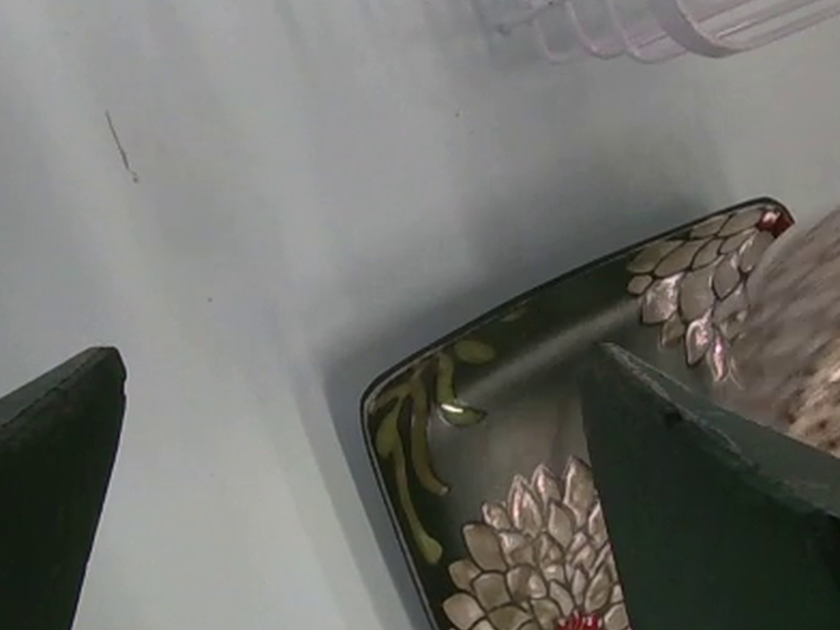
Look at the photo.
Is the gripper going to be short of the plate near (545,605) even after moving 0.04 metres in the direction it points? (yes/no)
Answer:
No.
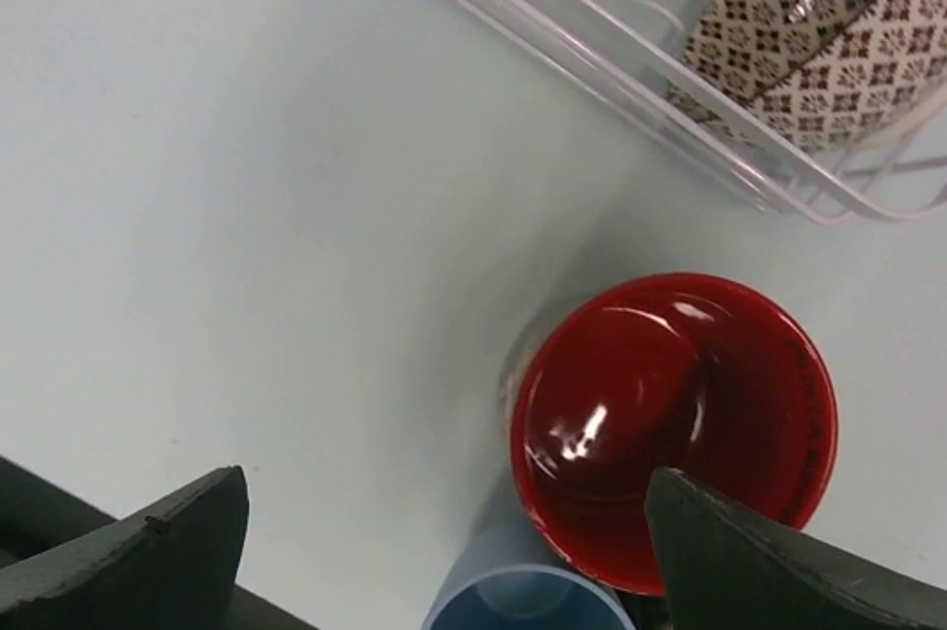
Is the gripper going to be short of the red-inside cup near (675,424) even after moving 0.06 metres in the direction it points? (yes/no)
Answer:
Yes.
